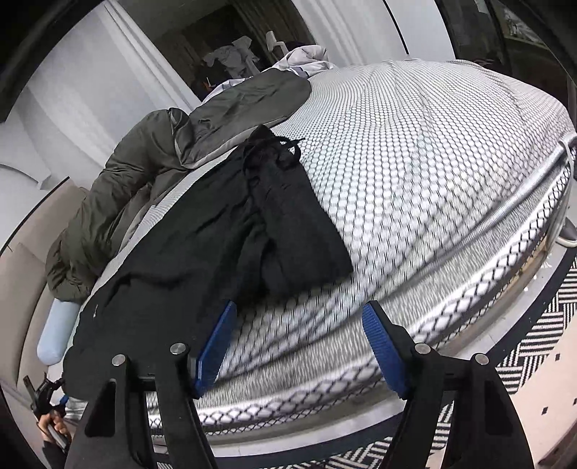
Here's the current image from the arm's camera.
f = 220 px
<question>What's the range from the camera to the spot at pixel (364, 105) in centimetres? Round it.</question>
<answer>32</answer>
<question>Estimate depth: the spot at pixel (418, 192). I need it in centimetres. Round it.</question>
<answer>15</answer>
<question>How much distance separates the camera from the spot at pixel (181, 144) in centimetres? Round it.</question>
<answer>72</answer>
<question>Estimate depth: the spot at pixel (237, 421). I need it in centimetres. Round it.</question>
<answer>13</answer>
